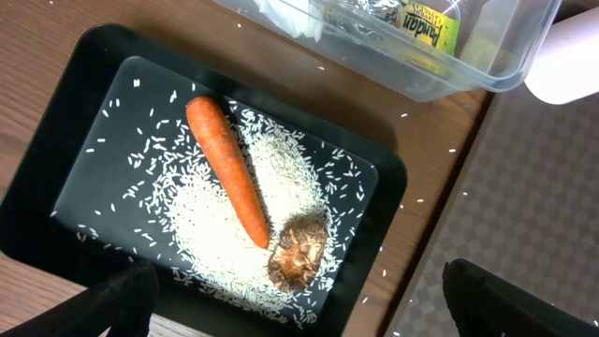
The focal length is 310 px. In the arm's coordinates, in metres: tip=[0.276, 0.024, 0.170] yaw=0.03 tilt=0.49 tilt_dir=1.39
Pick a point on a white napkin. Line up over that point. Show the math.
White napkin: pixel (290, 18)
Going straight down, the gripper lands at: (277, 210)
Gap right in the image ~ 0.008 m
Gap up in the image ~ 0.157 m
Image right, in the arm's axes = (cos(yaw), sin(yaw)) = (cos(0.03), sin(0.03)) = (1.000, 0.030)
Image up, in the arm's axes = (-sin(yaw), cos(yaw)) = (-0.030, 1.000)
Move = gap right * image right + gap up * image up = 0.008 * (1.000, 0.030) + 0.157 * (-0.030, 1.000) = (0.003, 0.157) m
New position = tip + move = (0.276, 0.024) + (0.003, 0.157) = (0.279, 0.181) m
Length of the move = sqrt(0.003**2 + 0.157**2) = 0.157 m
Lined up before moving (within 0.02 m)? 0.157 >= 0.02, so no
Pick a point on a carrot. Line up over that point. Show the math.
Carrot: pixel (207, 121)
Going straight down, the gripper lands at: (277, 210)
Gap right in the image ~ -0.057 m
Gap up in the image ~ 0.074 m
Image right, in the arm's axes = (cos(yaw), sin(yaw)) = (cos(0.03), sin(0.03)) = (1.000, 0.030)
Image up, in the arm's axes = (-sin(yaw), cos(yaw)) = (-0.030, 1.000)
Move = gap right * image right + gap up * image up = -0.057 * (1.000, 0.030) + 0.074 * (-0.030, 1.000) = (-0.059, 0.072) m
New position = tip + move = (0.276, 0.024) + (-0.059, 0.072) = (0.217, 0.096) m
Length of the move = sqrt((-0.059)**2 + 0.072**2) = 0.093 m
Lined up before moving (within 0.02 m)? 0.093 >= 0.02, so no
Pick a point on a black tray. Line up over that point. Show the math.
Black tray: pixel (36, 242)
Going straight down, the gripper lands at: (277, 210)
Gap right in the image ~ -0.192 m
Gap up in the image ~ -0.024 m
Image right, in the arm's axes = (cos(yaw), sin(yaw)) = (cos(0.03), sin(0.03)) = (1.000, 0.030)
Image up, in the arm's axes = (-sin(yaw), cos(yaw)) = (-0.030, 1.000)
Move = gap right * image right + gap up * image up = -0.192 * (1.000, 0.030) + (-0.024) * (-0.030, 1.000) = (-0.191, -0.030) m
New position = tip + move = (0.276, 0.024) + (-0.191, -0.030) = (0.085, -0.006) m
Length of the move = sqrt((-0.191)**2 + (-0.030)**2) = 0.193 m
Lined up before moving (within 0.02 m)? 0.193 >= 0.02, so no
